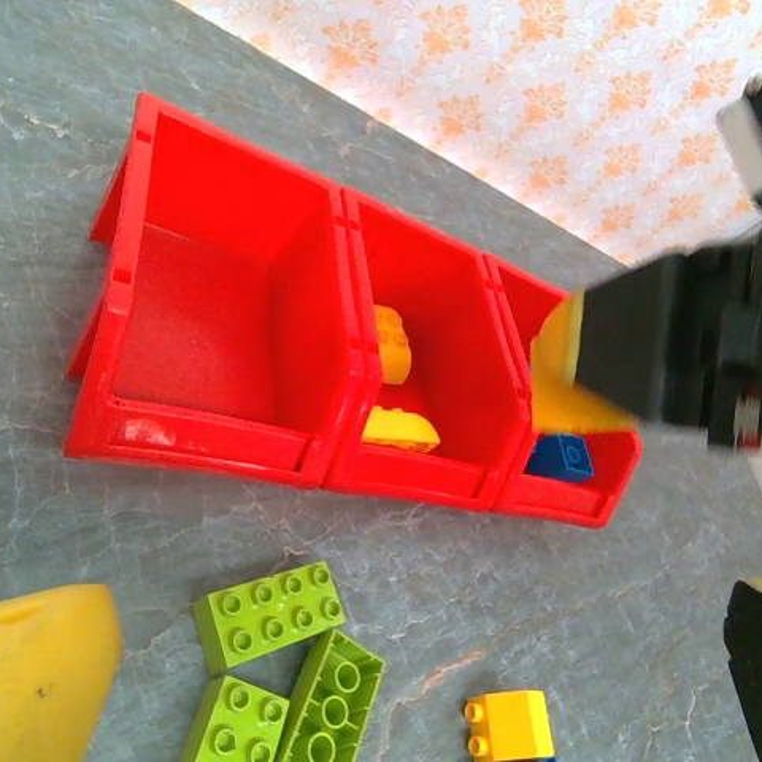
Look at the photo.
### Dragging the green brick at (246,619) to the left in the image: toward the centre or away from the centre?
away from the centre

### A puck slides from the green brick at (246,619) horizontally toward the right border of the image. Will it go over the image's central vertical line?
yes

